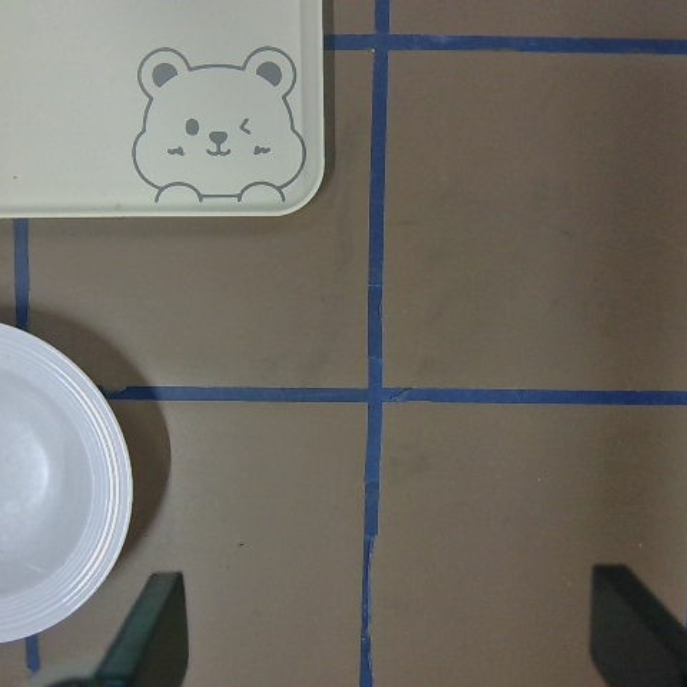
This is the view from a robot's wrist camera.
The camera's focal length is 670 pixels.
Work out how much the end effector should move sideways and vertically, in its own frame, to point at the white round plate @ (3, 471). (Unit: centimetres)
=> left by 24.6, down by 6.6
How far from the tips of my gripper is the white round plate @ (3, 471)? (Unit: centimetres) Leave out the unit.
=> 39.4
